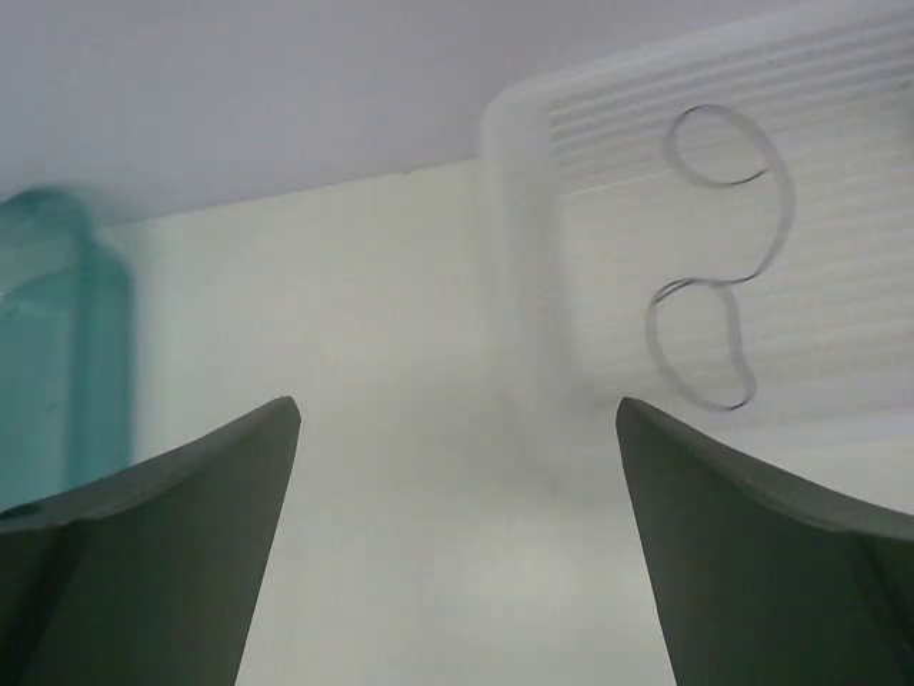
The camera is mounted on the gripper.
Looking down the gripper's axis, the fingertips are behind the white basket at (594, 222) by 12.1 in.
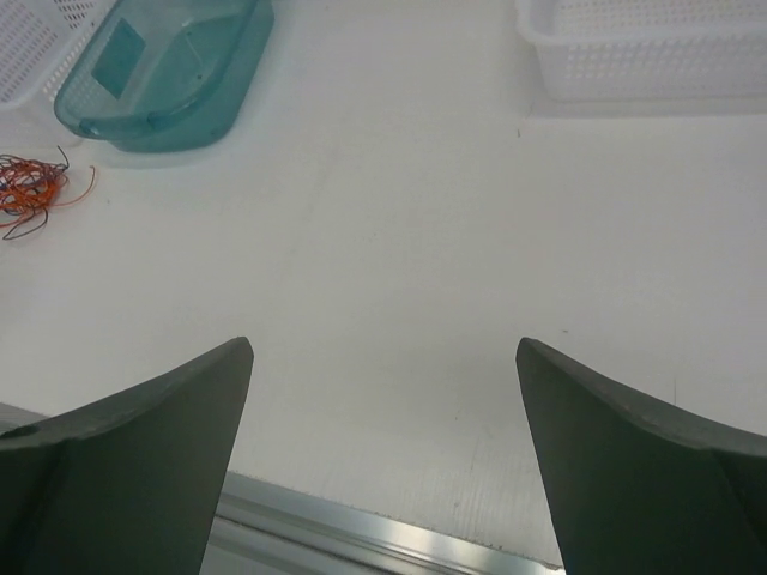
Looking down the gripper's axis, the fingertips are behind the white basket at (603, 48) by 14.9 in.
